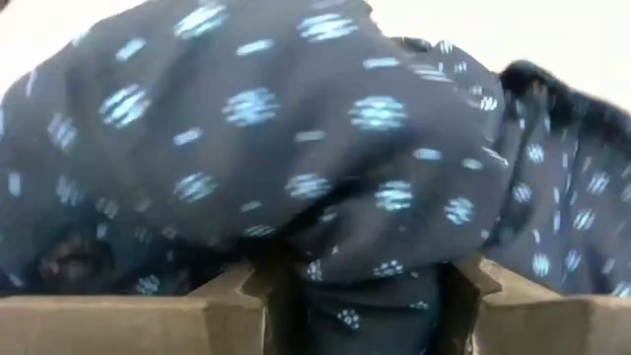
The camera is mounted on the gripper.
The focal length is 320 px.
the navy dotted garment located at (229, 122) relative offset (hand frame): 29 mm to the left, then 43 mm up, then 30 mm back
